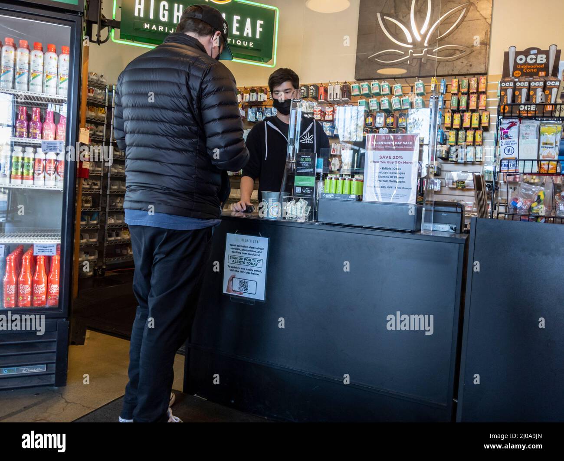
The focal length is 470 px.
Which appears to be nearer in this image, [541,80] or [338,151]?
[338,151]

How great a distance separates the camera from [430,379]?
198 cm

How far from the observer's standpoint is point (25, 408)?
96.0 inches

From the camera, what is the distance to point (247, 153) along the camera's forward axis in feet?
6.84

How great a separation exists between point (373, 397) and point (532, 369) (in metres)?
0.67

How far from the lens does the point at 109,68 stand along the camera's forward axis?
286 inches

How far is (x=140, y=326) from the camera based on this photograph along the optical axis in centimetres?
212

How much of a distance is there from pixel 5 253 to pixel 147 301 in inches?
57.0

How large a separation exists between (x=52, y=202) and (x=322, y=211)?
199cm

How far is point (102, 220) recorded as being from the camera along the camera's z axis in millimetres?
6672

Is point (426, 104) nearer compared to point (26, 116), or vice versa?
point (426, 104)

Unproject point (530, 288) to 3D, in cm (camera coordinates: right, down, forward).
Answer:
(97, 23, 183)

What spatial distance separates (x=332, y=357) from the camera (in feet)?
7.20

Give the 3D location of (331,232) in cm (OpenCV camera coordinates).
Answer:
(23, 1, 220)

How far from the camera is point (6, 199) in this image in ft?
9.90

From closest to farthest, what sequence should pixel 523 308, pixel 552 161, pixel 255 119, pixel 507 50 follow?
pixel 523 308 → pixel 552 161 → pixel 507 50 → pixel 255 119

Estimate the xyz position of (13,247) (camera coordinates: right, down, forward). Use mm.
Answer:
(-1710, 110, 2969)

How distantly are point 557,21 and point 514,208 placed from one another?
4.22 metres

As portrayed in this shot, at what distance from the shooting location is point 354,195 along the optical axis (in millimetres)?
2201

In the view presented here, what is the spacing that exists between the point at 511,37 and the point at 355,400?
5350 millimetres

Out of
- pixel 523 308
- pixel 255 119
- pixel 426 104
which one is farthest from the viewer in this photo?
pixel 255 119

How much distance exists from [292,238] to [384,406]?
34.6 inches

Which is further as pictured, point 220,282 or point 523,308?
point 220,282
